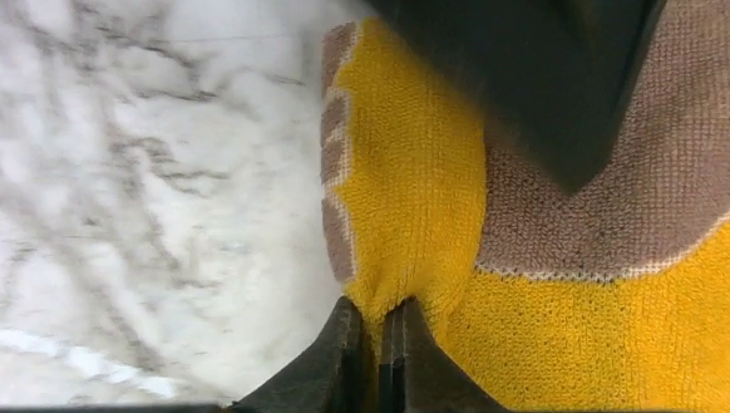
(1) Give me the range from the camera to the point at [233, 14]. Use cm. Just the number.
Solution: 16.7
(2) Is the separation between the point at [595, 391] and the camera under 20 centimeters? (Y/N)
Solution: Y.
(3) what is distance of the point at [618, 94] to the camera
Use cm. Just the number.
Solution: 10.4
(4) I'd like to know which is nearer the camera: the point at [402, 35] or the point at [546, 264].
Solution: point at [402, 35]
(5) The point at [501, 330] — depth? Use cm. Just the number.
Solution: 14.7
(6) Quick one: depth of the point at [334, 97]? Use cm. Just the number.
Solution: 14.5
